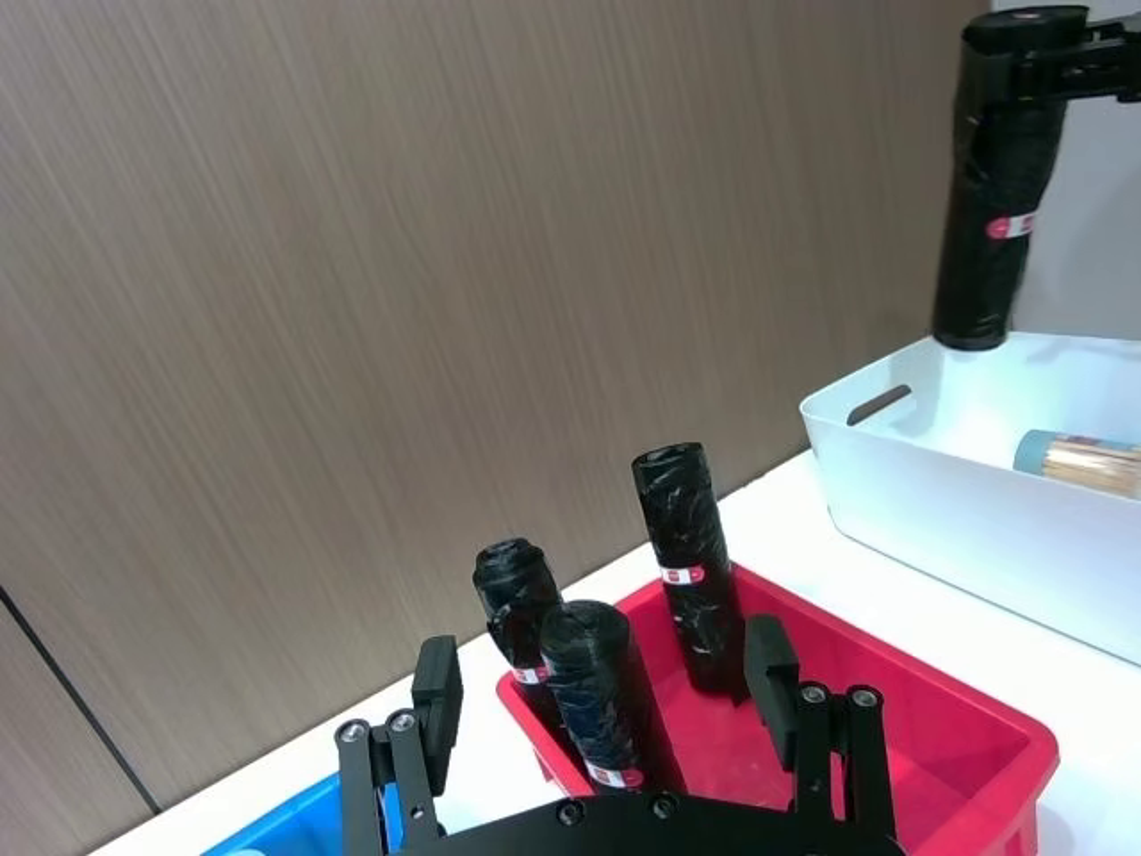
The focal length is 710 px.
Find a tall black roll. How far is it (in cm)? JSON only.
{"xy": [599, 682], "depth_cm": 29.1}
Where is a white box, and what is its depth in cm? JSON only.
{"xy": [924, 489], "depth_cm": 46.8}
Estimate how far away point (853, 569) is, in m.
0.547
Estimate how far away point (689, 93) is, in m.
0.608
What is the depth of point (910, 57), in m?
0.718
